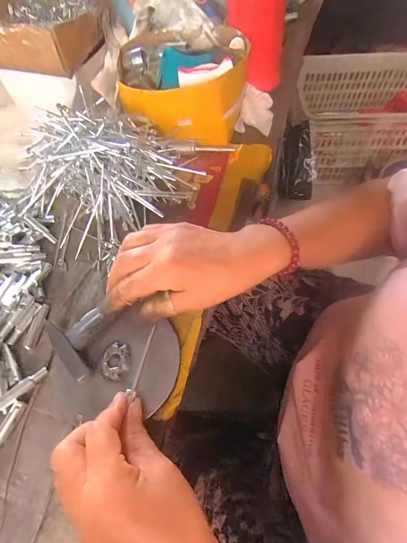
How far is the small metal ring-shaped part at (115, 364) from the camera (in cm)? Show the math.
Edges: (115, 341), (115, 381)
True span ≈ 4.0 cm
Span in pixels = 381 - 341 = 40 px
Focal length ≈ 300 px
Depth = focal length × true span / span in pixels = 300 × 4.0 / 40 = 30.0 cm
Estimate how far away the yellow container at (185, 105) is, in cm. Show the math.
Edges: (118, 85), (245, 85)
True span ≈ 18.6 cm
Span in pixels = 245 - 118 = 127 px
Depth = focal length × true span / span in pixels = 300 × 18.6 / 127 = 43.9 cm
